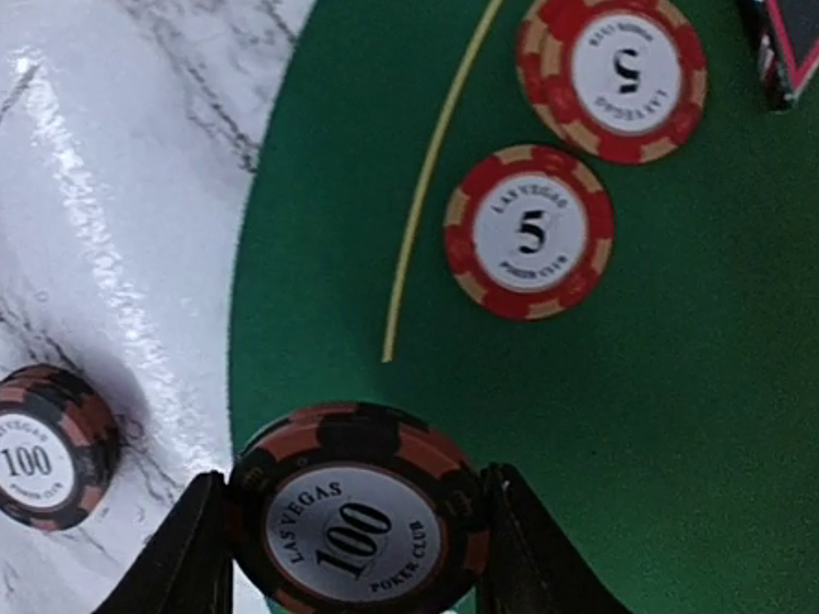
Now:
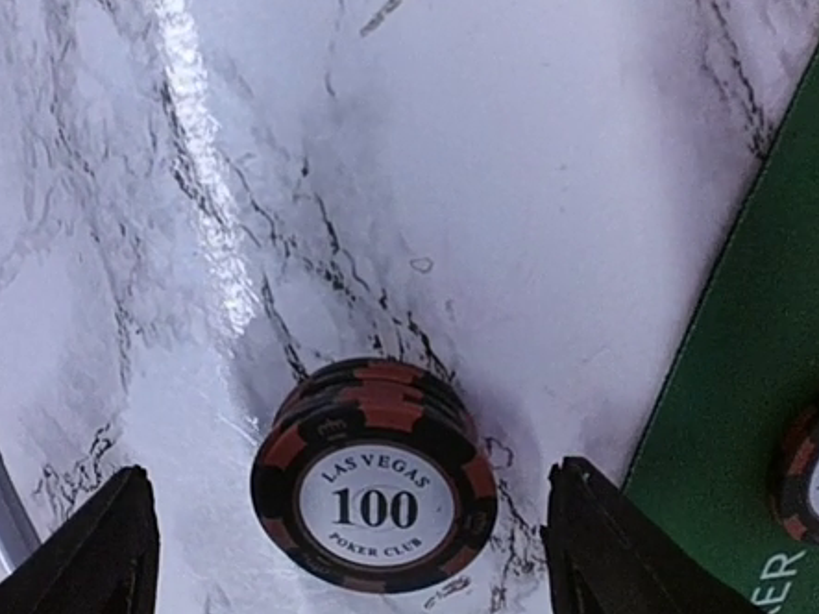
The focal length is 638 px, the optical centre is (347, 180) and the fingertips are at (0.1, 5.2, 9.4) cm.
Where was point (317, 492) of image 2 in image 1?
out of view
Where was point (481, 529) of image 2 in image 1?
[91, 471]
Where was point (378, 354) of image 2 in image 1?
[34, 362]
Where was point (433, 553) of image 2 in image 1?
[72, 493]
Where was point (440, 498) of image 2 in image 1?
[58, 448]
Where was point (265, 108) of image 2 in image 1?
out of view
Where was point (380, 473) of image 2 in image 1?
[19, 434]
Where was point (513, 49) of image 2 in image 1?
[62, 141]
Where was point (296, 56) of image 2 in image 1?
out of view
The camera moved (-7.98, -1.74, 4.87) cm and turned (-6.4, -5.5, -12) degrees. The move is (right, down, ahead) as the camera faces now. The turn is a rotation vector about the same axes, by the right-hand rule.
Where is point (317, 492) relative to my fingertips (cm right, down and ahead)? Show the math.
In image 1: out of view, so can't triangulate
Depth by eye ≈ 9.6 cm
Right of the camera ≈ -0.5 cm
Down from the camera ≈ 5.1 cm
From the fingertips = (right, down, depth) - fingertips = (-0.5, 5.1, 9.6) - (0.1, 5.2, 9.4) = (-0.6, -0.1, 0.2) cm
Between the fingers? yes
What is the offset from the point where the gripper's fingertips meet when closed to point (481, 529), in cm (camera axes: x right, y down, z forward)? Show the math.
In image 1: (91, 471)
Lens distortion: too large to triangulate
Depth by eye ≈ 9.2 cm
Right of the camera ≈ 2.2 cm
Down from the camera ≈ 5.7 cm
From the fingertips = (right, down, depth) - fingertips = (2.2, 5.7, 9.2) - (0.1, 5.2, 9.4) = (2.1, 0.5, -0.2) cm
Between the fingers? maybe
